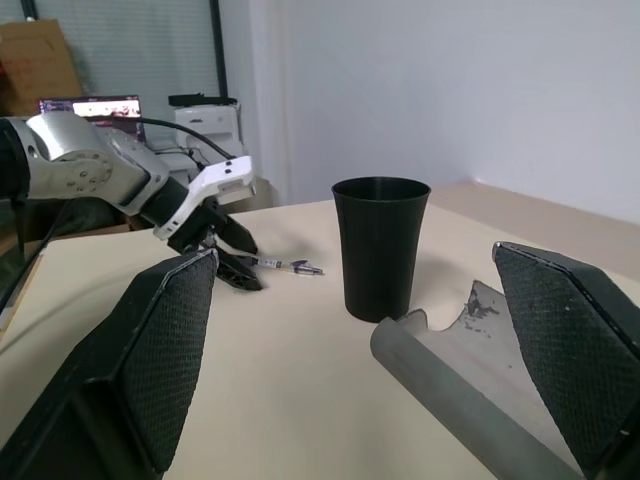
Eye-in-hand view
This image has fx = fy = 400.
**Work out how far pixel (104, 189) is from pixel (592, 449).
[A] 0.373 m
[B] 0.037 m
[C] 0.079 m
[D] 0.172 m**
[A]

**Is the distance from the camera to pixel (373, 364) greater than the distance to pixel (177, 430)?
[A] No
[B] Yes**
[B]

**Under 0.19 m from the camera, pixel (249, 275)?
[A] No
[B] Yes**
[A]

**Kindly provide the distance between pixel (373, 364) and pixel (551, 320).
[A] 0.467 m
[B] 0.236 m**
[B]

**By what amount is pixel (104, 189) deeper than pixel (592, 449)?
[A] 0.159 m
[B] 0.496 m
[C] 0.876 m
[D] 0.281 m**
[D]

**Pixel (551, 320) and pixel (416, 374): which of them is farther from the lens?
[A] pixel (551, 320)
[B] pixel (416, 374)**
[B]

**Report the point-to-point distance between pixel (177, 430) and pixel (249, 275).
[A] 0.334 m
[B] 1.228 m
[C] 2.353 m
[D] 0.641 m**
[A]

